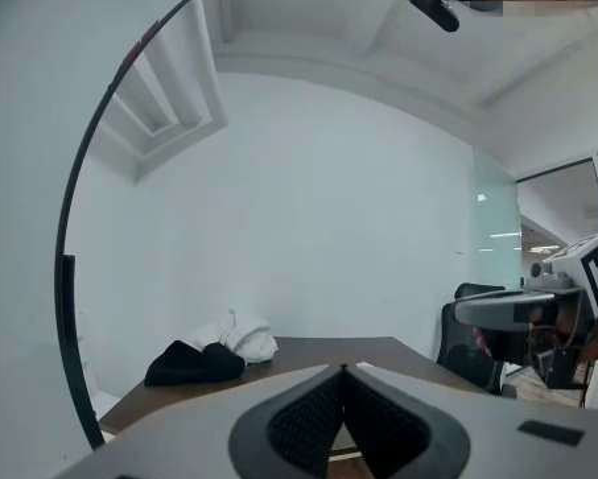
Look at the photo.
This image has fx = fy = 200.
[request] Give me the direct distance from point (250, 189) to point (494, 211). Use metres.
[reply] 2.17 meters
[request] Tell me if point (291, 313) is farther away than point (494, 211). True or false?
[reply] false
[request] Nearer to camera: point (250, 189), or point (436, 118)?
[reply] point (250, 189)
